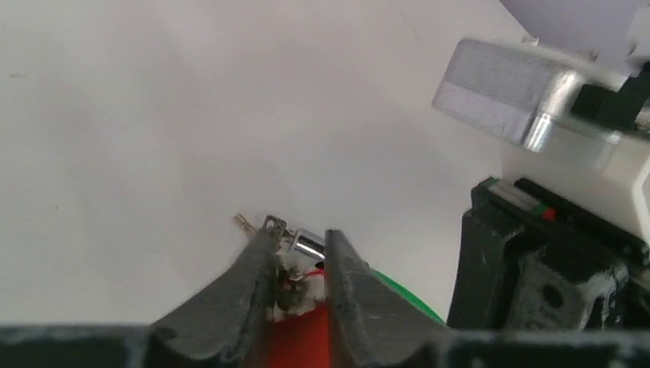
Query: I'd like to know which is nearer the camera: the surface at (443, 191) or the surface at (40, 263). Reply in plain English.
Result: Going with the surface at (40, 263).
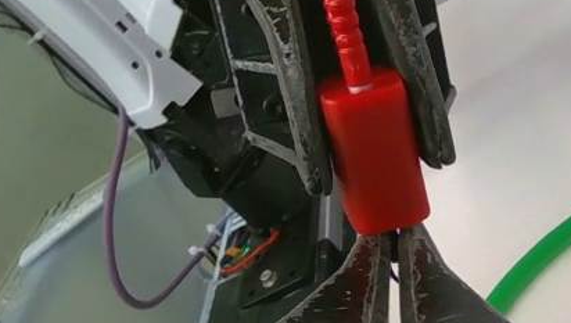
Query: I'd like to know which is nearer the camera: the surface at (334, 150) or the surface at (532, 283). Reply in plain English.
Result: Going with the surface at (334, 150).
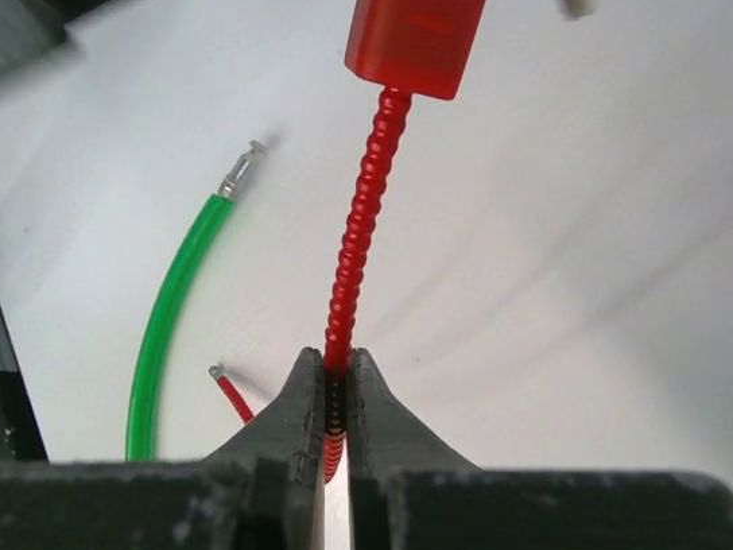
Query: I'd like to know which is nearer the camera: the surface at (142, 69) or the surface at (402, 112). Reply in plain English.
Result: Going with the surface at (402, 112).
